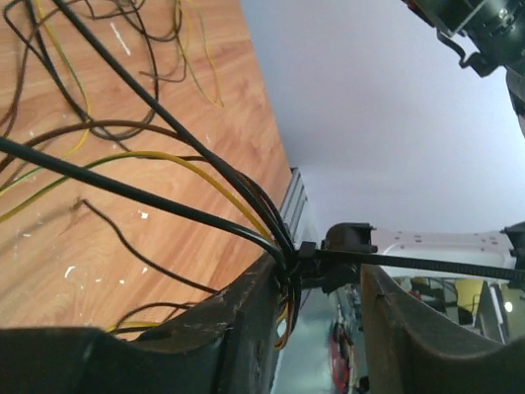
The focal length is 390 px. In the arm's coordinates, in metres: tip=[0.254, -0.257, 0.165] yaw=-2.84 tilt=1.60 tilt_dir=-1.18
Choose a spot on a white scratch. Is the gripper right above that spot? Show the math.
White scratch: at (112, 25)
Where the gripper would land: (3, 320)
Offset right in the image: about -0.065 m (measured parallel to the ground, though from here the point appears right of the landing spot)
Offset up in the image: about 0.225 m
Image right, in the arm's axes = (cos(yaw), sin(yaw)) = (cos(-2.84), sin(-2.84)) = (-0.955, -0.297)
Image up, in the arm's axes = (-sin(yaw), cos(yaw)) = (0.297, -0.955)
Move = offset right * image right + offset up * image up = -0.065 * (-0.955, -0.297) + 0.225 * (0.297, -0.955) = (0.129, -0.196) m
New position = tip + move = (0.254, -0.257) + (0.129, -0.196) = (0.383, -0.453) m
Distance to move = sqrt(0.129^2 + (-0.196)^2) = 0.235 m
Lined up (within 0.02 m)? 0.235 >= 0.02, so no
